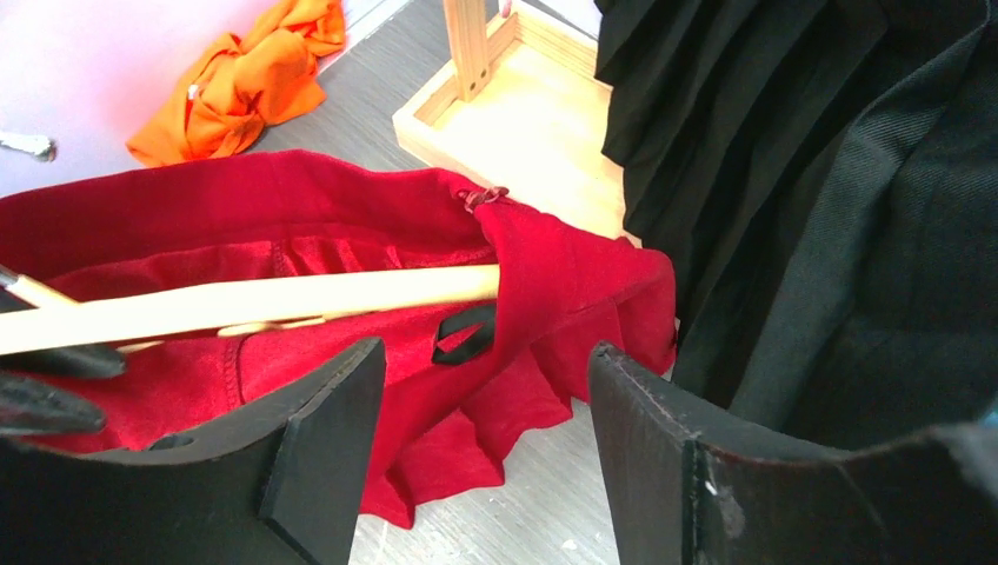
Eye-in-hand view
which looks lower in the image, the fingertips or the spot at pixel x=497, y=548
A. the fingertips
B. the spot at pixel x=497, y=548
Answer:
B. the spot at pixel x=497, y=548
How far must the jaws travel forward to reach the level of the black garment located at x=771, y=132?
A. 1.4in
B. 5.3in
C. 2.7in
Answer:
B. 5.3in
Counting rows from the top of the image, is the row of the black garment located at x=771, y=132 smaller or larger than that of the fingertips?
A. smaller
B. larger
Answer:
A. smaller
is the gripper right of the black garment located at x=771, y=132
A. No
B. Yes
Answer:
A. No
